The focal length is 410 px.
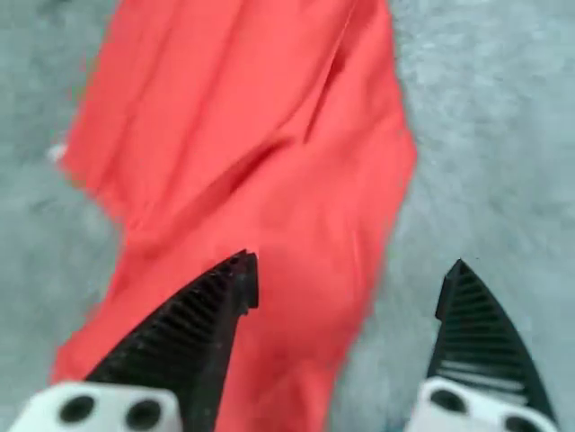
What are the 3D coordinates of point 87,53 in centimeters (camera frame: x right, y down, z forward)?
(-7.2, -5.7, 15.0)

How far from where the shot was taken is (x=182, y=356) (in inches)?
3.51

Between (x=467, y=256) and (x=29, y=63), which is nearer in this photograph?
(x=29, y=63)

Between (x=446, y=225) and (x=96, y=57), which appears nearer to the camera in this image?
(x=96, y=57)

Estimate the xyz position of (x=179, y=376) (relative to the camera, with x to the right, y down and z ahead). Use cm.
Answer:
(-2.1, 3.4, 8.4)

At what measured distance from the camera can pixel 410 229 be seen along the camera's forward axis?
0.179 meters

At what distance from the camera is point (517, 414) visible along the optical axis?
7.0cm

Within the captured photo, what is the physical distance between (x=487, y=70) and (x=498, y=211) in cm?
5.8

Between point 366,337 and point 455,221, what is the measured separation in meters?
0.068

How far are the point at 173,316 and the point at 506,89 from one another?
150 millimetres

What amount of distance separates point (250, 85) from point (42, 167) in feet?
0.290

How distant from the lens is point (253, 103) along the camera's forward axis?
15.3 centimetres

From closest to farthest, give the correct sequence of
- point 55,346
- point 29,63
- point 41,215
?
point 29,63 → point 41,215 → point 55,346

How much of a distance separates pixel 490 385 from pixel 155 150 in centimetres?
12.9

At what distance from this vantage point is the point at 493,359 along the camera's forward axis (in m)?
0.085

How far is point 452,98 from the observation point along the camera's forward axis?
16.3 cm

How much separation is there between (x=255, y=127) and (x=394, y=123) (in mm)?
58

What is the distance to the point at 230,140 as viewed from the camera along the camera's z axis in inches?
6.01

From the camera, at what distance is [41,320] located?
0.188 meters

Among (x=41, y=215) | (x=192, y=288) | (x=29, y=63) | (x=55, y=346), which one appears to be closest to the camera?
(x=192, y=288)

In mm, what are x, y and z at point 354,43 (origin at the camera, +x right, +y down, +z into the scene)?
(27, -64, 157)

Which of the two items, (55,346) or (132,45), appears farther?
(55,346)

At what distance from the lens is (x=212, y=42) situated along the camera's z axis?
15.3cm
